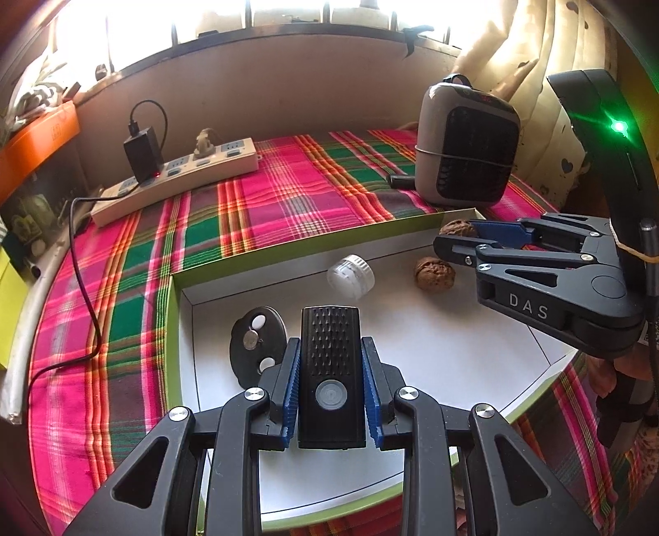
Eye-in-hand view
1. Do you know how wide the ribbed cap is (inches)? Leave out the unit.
1.0
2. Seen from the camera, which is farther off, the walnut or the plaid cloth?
plaid cloth
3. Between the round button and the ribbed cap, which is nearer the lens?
round button
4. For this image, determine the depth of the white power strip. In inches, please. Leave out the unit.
9.9
